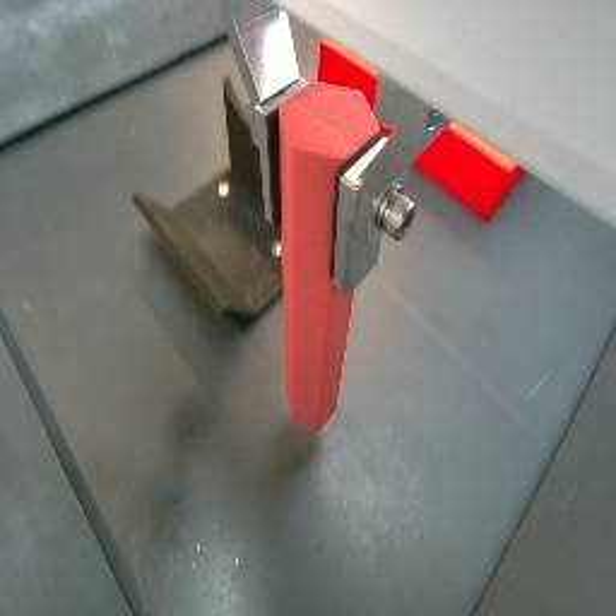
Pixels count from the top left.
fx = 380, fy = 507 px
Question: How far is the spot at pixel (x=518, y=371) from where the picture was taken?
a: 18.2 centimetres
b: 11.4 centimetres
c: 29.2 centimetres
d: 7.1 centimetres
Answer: c

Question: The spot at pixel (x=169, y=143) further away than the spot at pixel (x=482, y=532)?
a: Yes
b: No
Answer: a

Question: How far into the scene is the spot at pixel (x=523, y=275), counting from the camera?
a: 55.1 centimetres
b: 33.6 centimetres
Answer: b

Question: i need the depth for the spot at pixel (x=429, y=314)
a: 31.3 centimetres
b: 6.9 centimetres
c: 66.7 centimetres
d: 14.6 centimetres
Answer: a

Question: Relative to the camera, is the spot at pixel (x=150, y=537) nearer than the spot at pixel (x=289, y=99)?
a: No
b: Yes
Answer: a

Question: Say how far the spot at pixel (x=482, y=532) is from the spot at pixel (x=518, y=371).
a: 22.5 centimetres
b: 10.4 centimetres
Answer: b

